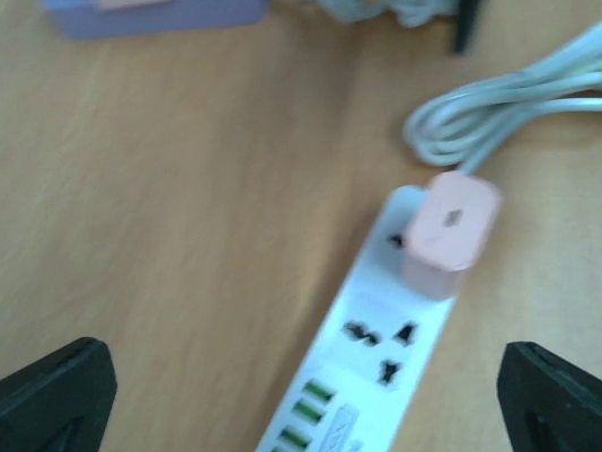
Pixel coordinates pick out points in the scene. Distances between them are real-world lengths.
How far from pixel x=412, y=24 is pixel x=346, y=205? 14.0 centimeters
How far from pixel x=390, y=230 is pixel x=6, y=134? 27.4 centimeters
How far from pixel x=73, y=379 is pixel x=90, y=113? 27.1 centimeters
